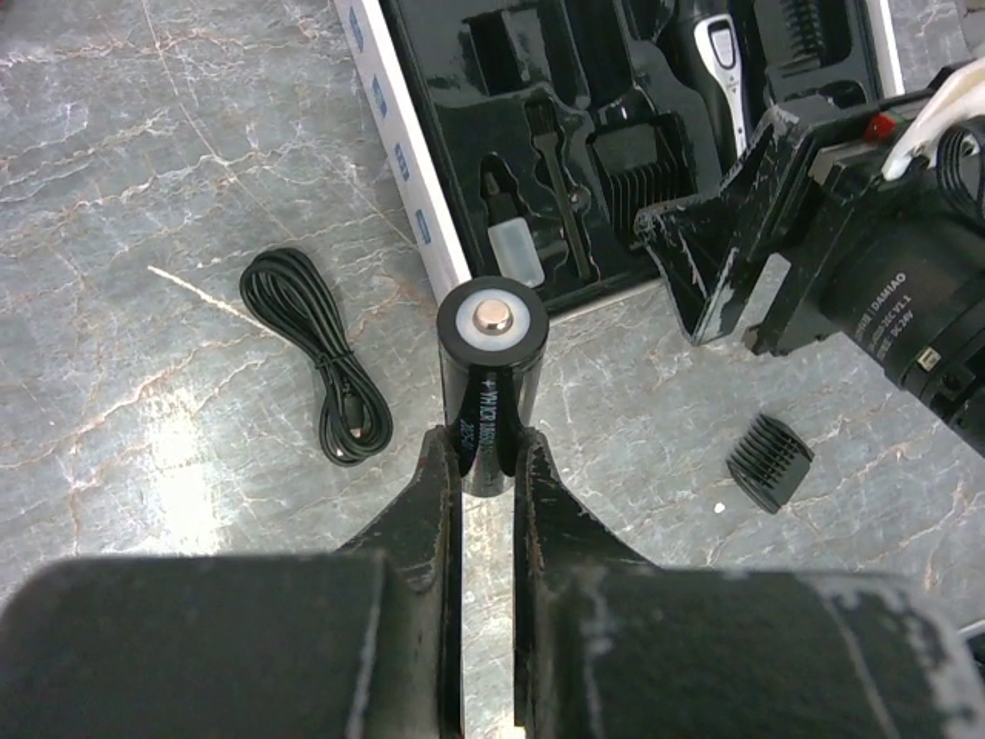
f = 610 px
Measured across, the tiny black cylinder located at (490, 370) comes to 17mm.
